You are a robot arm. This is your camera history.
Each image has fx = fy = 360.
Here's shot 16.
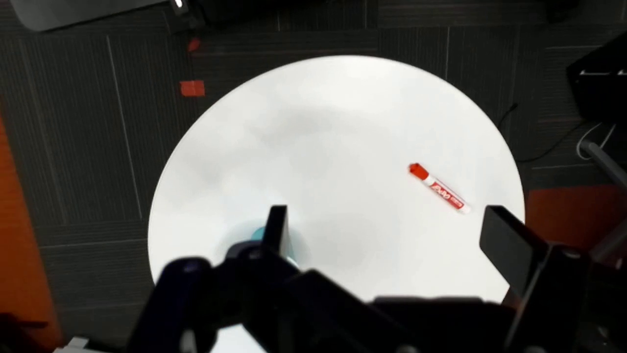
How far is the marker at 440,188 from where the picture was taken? ~564mm.
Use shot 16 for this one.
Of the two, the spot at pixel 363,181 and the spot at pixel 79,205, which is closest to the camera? The spot at pixel 363,181.
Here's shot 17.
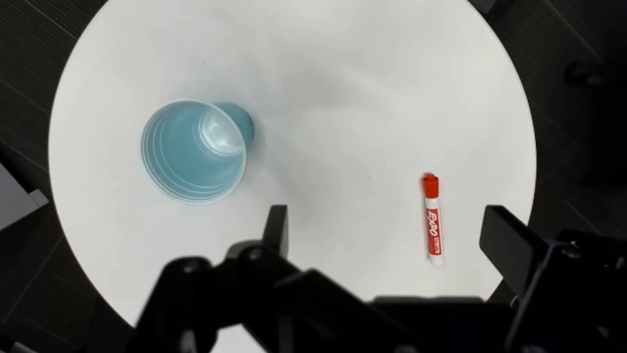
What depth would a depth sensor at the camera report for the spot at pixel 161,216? ~462mm.
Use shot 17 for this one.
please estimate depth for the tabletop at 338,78 ~404mm.
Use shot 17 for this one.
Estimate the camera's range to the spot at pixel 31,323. ~1456mm.
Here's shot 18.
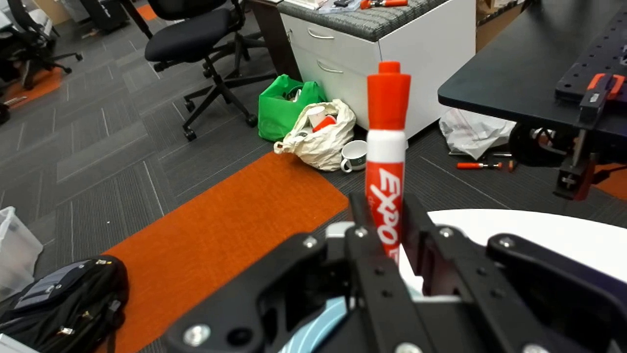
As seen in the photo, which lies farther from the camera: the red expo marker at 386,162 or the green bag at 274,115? The green bag.
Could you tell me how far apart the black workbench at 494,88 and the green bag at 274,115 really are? ~1256mm.
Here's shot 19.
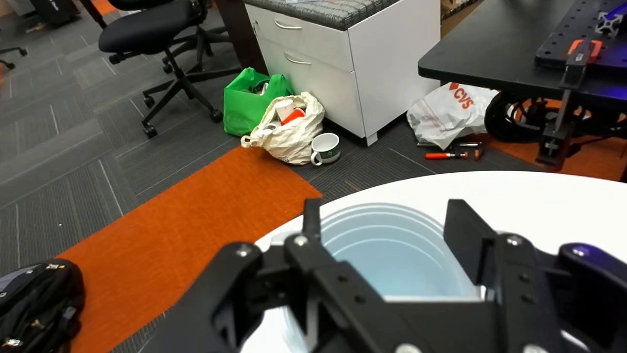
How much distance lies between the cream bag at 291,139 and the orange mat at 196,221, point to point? ~477mm.
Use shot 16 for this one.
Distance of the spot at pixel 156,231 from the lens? ~535mm.
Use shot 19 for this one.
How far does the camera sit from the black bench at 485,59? ~472mm.
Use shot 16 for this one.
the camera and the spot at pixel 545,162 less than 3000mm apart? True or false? True.
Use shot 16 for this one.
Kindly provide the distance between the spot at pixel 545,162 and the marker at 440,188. ~1036mm.
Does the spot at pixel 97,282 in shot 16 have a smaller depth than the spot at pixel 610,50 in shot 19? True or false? False.
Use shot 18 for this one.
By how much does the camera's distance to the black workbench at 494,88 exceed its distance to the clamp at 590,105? ~135mm.
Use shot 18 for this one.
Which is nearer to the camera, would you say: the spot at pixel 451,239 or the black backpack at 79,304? The spot at pixel 451,239.
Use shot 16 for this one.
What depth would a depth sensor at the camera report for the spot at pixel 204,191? ~525mm.
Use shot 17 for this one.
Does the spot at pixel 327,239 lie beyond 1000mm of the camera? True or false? False.
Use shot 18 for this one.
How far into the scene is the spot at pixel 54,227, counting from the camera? ~1718mm.
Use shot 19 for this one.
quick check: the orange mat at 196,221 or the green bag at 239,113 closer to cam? The orange mat.
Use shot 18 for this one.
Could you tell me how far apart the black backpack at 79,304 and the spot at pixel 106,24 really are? ~4111mm.
